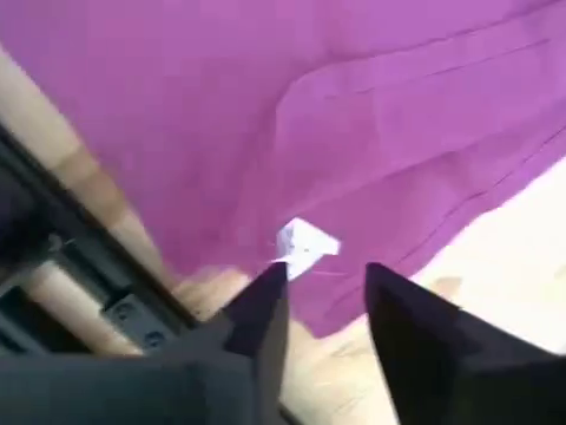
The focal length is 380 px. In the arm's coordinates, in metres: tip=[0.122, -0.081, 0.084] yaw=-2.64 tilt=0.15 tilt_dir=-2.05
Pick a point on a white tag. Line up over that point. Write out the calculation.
White tag: at (304, 241)
Where the gripper would land: (296, 207)
Offset right in the image ≈ 0.005 m
Offset up in the image ≈ -0.019 m
Image right, in the arm's axes = (cos(yaw), sin(yaw)) = (cos(-2.64), sin(-2.64)) = (-0.877, -0.481)
Image up, in the arm's axes = (-sin(yaw), cos(yaw)) = (0.481, -0.877)
Move = offset right · image right + offset up · image up = 0.005 · (-0.877, -0.481) + (-0.019) · (0.481, -0.877) = (-0.014, 0.014) m
Target = tip + move = (0.122, -0.081) + (-0.014, 0.014) = (0.108, -0.067) m
Length of the move = √((-0.014)² + 0.014²) = 0.01980 m
Already lined up (within 0.02 m)? 0.01980 < 0.02, so yes
